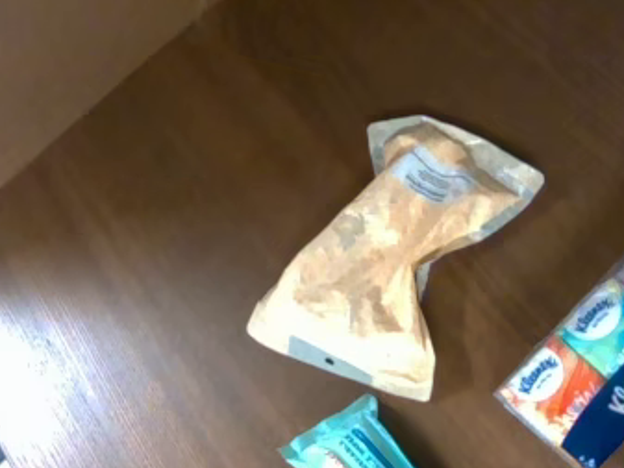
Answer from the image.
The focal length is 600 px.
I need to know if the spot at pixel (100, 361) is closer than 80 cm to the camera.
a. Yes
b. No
a.

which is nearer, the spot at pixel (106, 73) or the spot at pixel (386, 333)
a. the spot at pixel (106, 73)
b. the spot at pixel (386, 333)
b.

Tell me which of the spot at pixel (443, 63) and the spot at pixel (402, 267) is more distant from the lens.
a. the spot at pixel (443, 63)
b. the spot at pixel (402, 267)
a.

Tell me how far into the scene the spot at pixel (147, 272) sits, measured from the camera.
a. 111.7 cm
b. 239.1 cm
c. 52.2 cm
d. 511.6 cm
c.

